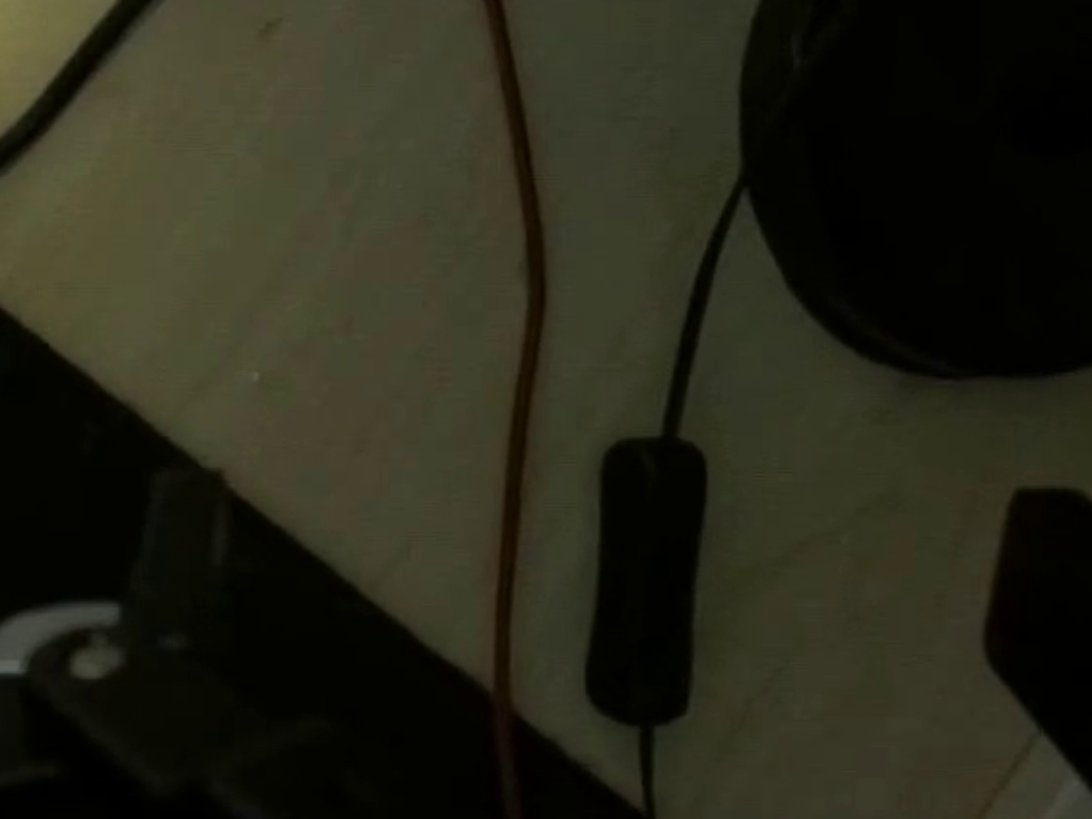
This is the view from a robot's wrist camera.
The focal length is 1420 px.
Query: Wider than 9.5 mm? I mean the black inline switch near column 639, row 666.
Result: Yes
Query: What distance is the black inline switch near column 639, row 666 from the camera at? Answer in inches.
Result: 12.0 in
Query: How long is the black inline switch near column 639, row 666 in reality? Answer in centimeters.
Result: 6.2 cm
